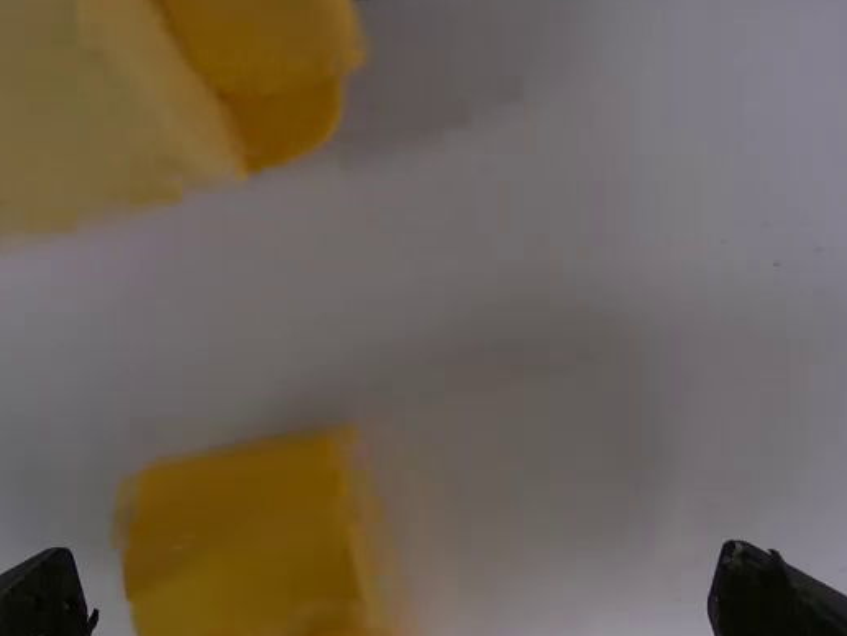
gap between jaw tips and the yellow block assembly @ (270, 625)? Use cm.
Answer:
2.1
